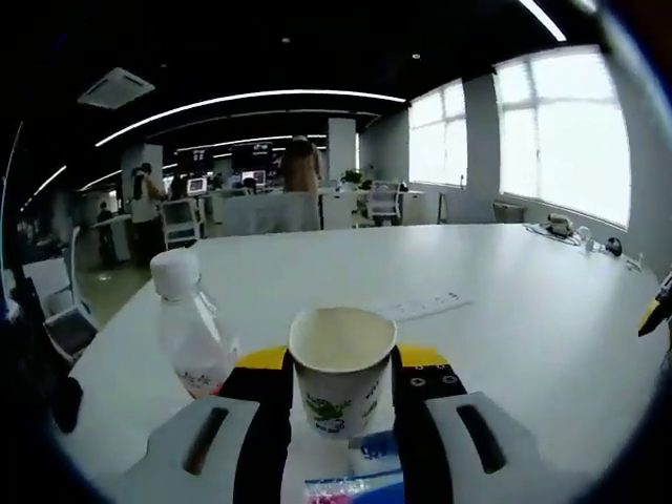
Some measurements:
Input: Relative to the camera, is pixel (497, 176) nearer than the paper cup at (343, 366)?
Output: no
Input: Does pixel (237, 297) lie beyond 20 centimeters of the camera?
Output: yes
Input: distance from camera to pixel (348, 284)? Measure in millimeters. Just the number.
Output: 450
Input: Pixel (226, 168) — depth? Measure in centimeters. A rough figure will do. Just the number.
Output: 331
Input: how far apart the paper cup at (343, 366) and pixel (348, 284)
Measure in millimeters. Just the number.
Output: 363
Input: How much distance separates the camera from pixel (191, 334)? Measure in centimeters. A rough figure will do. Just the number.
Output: 10
